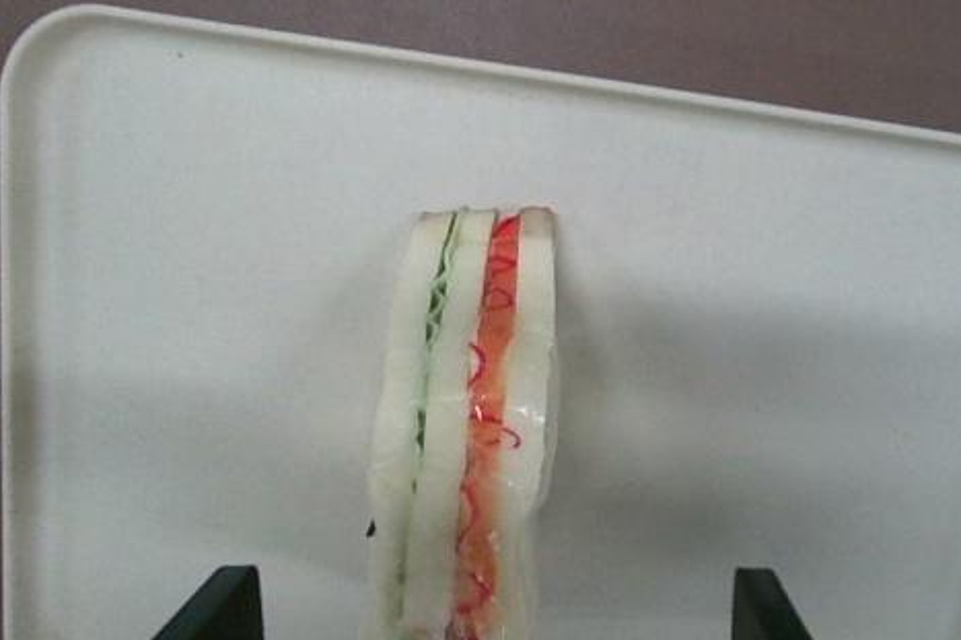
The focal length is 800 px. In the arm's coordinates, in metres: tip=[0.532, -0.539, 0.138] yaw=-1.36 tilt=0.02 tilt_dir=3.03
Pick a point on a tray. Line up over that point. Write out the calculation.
Tray: at (887, 293)
Where the gripper would land: (518, 483)
Offset right in the image ≈ 0.127 m
Offset up in the image ≈ 0.039 m
Image right, in the arm's axes = (cos(yaw), sin(yaw)) = (cos(-1.36), sin(-1.36)) = (0.209, -0.978)
Image up, in the arm's axes = (-sin(yaw), cos(yaw)) = (0.978, 0.209)
Move = offset right · image right + offset up · image up = 0.127 · (0.209, -0.978) + 0.039 · (0.978, 0.209) = (0.065, -0.116) m
New position = tip + move = (0.532, -0.539) + (0.065, -0.116) = (0.597, -0.655) m
Length of the move = √(0.065² + (-0.116)²) = 0.133 m
Already lined up (within 0.02 m)? 0.133 ≥ 0.02, so no
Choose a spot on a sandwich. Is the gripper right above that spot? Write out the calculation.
Sandwich: at (468, 457)
Where the gripper would land: (518, 483)
Offset right in the image ≈ -0.014 m
Offset up in the image ≈ 0.006 m
Image right, in the arm's axes = (cos(yaw), sin(yaw)) = (cos(-1.36), sin(-1.36)) = (0.209, -0.978)
Image up, in the arm's axes = (-sin(yaw), cos(yaw)) = (0.978, 0.209)
Move = offset right · image right + offset up · image up = -0.014 · (0.209, -0.978) + 0.006 · (0.978, 0.209) = (0.003, 0.015) m
New position = tip + move = (0.532, -0.539) + (0.003, 0.015) = (0.535, -0.524) m
Length of the move = √(0.003² + 0.015²) = 0.015 m
Lined up (within 0.02 m)? 0.015 < 0.02, so yes
